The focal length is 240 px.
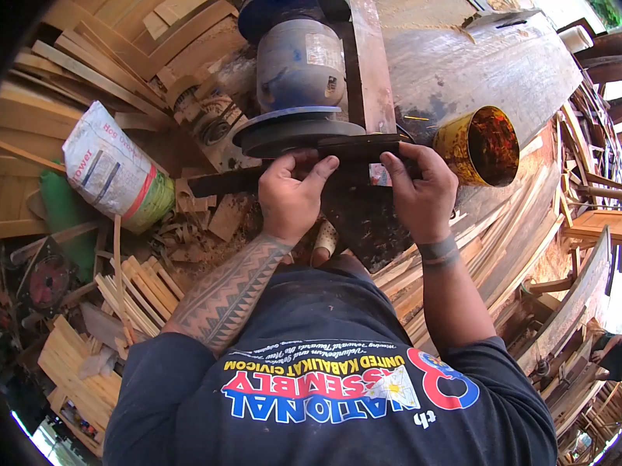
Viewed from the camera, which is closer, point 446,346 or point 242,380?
point 242,380

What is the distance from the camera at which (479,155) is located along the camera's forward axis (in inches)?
18.38

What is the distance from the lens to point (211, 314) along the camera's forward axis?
0.301m

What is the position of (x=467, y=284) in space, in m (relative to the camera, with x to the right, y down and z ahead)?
(0.227, 0.076, 0.291)

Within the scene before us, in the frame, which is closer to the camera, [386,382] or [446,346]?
[386,382]

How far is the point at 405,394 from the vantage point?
0.176 meters

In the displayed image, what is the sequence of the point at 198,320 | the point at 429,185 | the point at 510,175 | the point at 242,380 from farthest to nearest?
1. the point at 510,175
2. the point at 198,320
3. the point at 429,185
4. the point at 242,380

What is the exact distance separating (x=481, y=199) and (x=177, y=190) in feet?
5.440

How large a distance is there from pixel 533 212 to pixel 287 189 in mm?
1681

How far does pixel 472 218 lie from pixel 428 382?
50.24 inches

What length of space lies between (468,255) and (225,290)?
1406 millimetres

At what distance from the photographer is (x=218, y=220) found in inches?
47.41

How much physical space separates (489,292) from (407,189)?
1393 mm

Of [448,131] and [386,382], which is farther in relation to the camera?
[448,131]

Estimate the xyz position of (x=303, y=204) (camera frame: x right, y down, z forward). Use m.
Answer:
(-0.009, -0.035, 0.297)

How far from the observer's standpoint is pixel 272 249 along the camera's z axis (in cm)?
31.3

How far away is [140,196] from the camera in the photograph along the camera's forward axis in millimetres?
890

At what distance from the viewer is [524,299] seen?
128.5 cm

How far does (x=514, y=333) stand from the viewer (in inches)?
53.65

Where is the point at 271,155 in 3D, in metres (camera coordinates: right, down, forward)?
(-0.057, -0.108, 0.322)

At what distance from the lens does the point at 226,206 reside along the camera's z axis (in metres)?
1.195

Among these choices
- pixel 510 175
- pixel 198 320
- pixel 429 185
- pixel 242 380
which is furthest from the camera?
pixel 510 175

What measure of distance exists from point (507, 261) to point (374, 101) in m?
1.340
